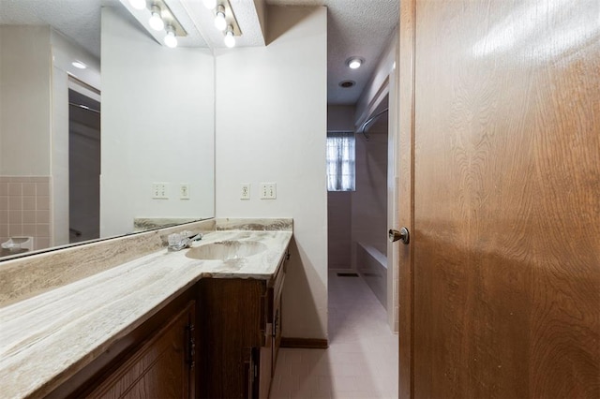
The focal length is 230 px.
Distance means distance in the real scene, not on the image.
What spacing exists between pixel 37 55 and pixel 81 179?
1.23 feet

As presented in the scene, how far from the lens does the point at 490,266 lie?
531 millimetres

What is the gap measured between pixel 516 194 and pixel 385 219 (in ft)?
9.91

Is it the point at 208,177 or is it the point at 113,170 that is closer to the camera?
the point at 113,170

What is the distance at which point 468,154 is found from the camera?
60 cm

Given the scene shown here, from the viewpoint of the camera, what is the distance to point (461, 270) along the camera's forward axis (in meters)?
0.62

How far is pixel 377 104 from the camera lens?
2.50 metres

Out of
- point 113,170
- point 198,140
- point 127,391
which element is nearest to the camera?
point 127,391

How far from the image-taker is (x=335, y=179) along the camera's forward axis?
11.4 ft

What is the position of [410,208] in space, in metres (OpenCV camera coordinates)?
(0.43, 0.03, 0.89)

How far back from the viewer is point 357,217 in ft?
11.2

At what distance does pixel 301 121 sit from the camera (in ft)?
5.50

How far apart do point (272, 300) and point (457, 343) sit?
561 mm

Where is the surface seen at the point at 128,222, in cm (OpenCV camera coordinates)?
(-78, 10, 104)

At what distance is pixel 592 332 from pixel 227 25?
1.95 m

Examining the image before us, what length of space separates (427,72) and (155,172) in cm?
138

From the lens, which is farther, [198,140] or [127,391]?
[198,140]

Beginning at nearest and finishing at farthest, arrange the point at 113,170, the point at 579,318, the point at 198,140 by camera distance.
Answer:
the point at 579,318 < the point at 113,170 < the point at 198,140

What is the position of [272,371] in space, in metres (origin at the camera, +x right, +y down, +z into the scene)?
(-0.16, 1.00, 1.32)

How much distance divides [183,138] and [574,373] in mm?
1798

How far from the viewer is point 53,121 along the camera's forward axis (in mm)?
701

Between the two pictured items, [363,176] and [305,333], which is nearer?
[305,333]

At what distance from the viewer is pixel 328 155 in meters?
3.46
